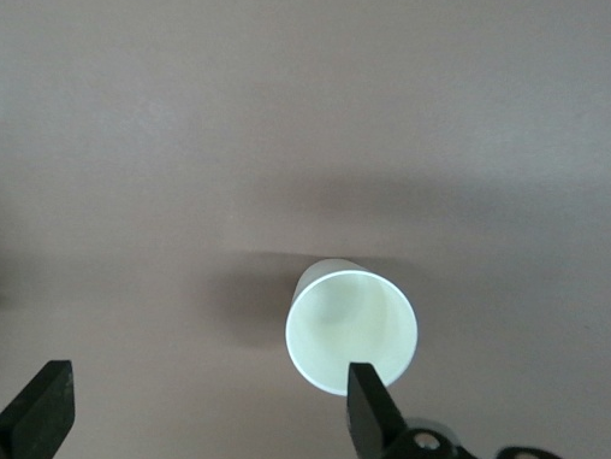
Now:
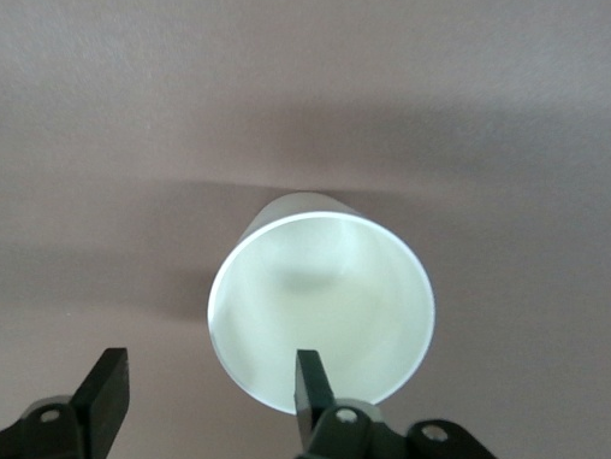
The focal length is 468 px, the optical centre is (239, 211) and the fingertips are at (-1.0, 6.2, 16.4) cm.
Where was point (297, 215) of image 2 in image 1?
[332, 273]
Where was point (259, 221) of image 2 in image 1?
[306, 280]
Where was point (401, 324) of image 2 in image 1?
[394, 348]
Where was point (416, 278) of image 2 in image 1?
[407, 317]
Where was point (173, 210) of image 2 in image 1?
[246, 274]
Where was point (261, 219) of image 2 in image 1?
[307, 279]
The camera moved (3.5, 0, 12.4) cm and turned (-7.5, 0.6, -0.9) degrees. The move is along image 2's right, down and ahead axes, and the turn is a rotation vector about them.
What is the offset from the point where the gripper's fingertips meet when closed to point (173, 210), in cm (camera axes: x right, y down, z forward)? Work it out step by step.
Same point in image 1: (246, 274)
Lens distortion: small
Corrected for the turn = (246, 274) rotated by (7.5, -0.6, 0.9) degrees = (241, 212)
Disparity in x = 241 - 173 = 68 px
Pixels from centre = 241 - 239 = 2 px
Depth = (focal length × move right - pixels from centre × move ahead) / disparity = (468 × 3.5 - 2 × 12.4) / 68 = (1638 - 24.8) / 68 = 1613.2 / 68 = 23.7 cm
Right of the camera = (x - centre x) × depth / focal length = (173 - 239) × 23.7 / 468 = -3.3 cm
Down from the camera = (y - centre y) × depth / focal length = (210 - 211) × 23.7 / 468 = -0.1 cm
From the fingertips = (right, down, depth) - fingertips = (-3.3, -0.1, 23.7) - (-1.0, 6.2, 16.4) = (-2.3, -6.3, 7.3) cm
Would closing now pinch that exact spot? no
